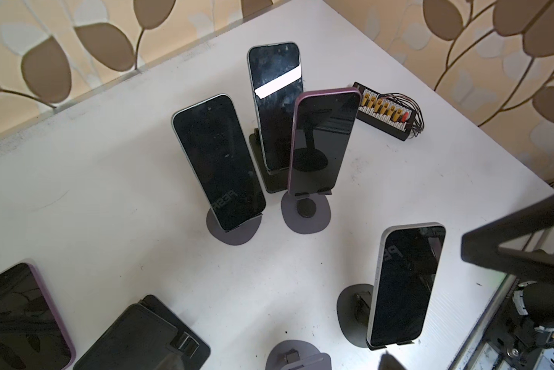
**Question:** which one's closer to the fingertips, the reflective phone located at (274,102) or the purple-cased phone located at (321,141)?
**Answer:** purple-cased phone

**Question:** Tell me which is closer to the gripper's fingertips, the dark phone located at (219,161) or the dark-based stand located at (352,312).
**Answer:** dark phone

**Question:** Going sideways, which direction moves the gripper toward the silver-edged phone located at (406,284): right or left?
**Answer:** right

